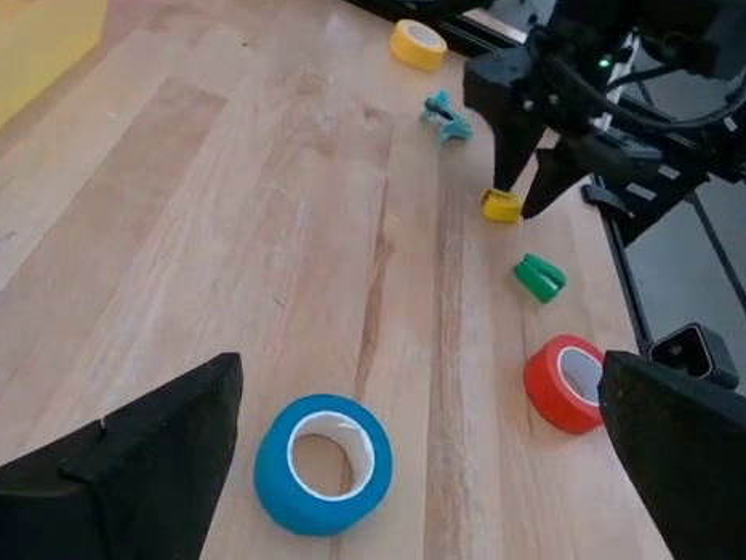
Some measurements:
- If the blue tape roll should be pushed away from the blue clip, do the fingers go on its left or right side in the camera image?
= right
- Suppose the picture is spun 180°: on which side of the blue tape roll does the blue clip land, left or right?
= left
